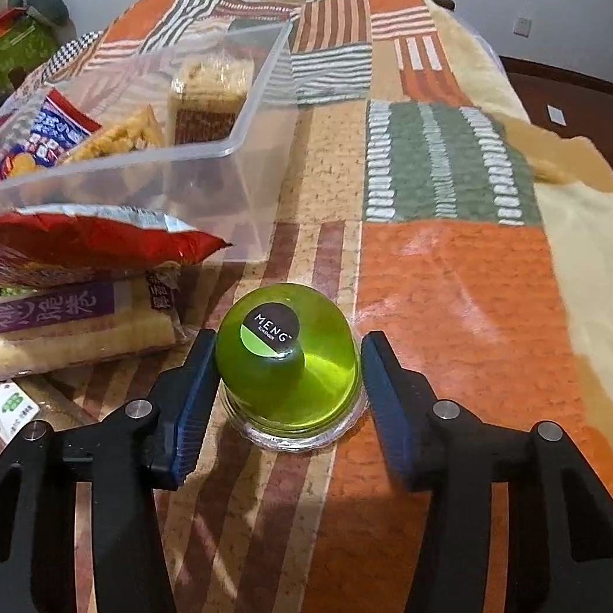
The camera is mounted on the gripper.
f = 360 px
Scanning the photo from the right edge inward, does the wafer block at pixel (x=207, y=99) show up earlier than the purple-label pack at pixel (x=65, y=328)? yes
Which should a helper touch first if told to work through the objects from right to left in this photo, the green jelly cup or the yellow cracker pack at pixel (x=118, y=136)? the green jelly cup
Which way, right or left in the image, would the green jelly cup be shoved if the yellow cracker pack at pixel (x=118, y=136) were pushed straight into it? right
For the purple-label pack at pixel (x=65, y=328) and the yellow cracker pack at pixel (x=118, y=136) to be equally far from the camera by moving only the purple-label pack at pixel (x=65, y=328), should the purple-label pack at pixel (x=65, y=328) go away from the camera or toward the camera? away from the camera
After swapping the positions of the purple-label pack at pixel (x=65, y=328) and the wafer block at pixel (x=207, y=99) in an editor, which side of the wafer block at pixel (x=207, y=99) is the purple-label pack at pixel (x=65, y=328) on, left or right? right
